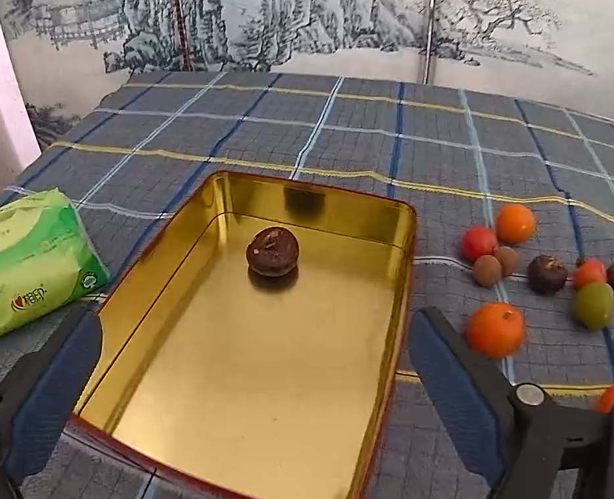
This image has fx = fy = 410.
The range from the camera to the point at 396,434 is 0.229 meters.
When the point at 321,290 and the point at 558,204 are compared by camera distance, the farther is the point at 558,204.
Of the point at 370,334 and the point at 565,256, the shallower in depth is the point at 370,334.
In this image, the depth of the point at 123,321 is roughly 0.253 meters.
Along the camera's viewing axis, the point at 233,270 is 0.325 meters out.
